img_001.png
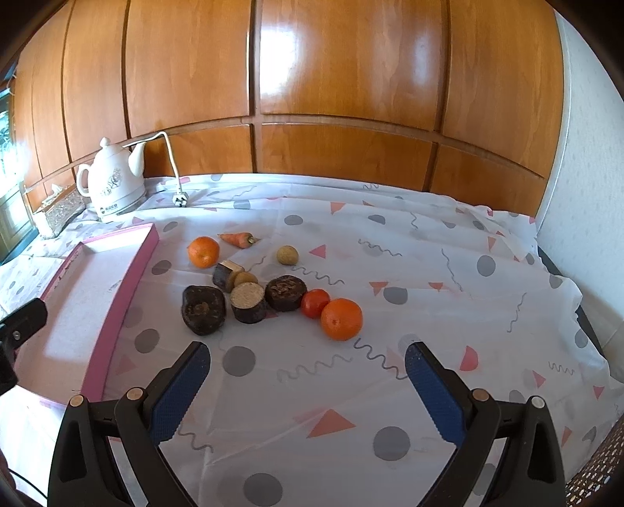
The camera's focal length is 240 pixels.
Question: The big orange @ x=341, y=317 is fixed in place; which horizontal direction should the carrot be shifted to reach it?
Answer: Right.

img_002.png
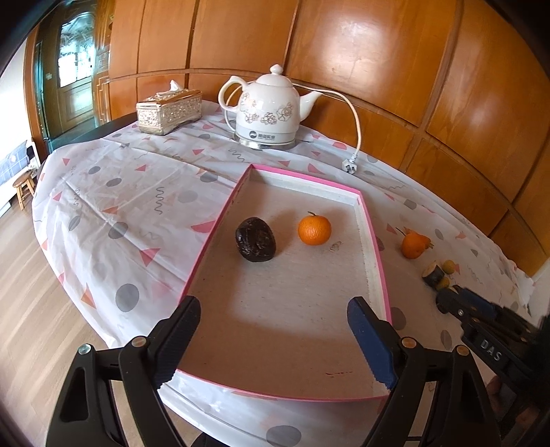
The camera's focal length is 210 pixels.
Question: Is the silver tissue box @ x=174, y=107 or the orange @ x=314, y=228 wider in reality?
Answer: The silver tissue box.

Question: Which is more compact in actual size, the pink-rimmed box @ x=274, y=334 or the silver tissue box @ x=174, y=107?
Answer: The silver tissue box.

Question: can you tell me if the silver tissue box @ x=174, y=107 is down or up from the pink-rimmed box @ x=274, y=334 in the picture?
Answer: Up.

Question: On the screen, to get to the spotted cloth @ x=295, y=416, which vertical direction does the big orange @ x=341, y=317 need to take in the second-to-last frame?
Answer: Down.

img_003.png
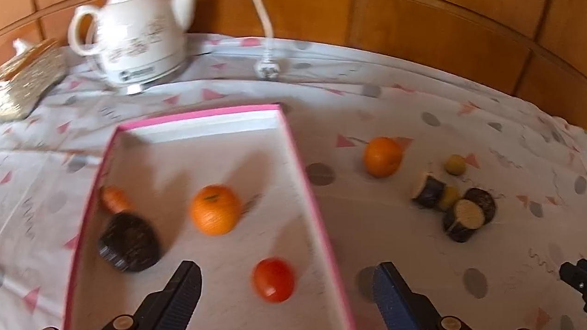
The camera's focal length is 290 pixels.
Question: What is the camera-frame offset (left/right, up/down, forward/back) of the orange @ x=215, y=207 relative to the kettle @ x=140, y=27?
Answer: Right by 156mm; down by 242mm; back by 120mm.

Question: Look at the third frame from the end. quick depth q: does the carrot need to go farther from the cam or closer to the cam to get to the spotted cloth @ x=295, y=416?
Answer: Closer.

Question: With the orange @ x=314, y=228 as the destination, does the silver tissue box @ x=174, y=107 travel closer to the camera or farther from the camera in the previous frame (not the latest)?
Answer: Closer.

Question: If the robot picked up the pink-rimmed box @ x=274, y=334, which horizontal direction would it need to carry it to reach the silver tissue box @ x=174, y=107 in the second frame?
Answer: Left.

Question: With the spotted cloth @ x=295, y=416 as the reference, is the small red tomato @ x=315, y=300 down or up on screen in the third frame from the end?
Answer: Up.

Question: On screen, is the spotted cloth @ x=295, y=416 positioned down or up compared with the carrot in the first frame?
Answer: Down.

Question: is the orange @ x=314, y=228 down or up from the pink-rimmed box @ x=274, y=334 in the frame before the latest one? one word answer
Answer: Up.

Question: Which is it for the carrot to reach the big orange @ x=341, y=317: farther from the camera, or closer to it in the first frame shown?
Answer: Closer.

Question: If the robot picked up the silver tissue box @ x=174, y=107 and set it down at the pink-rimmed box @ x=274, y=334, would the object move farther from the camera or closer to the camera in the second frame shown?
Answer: Closer.

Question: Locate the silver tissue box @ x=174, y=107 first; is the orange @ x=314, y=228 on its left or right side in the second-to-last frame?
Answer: Right.

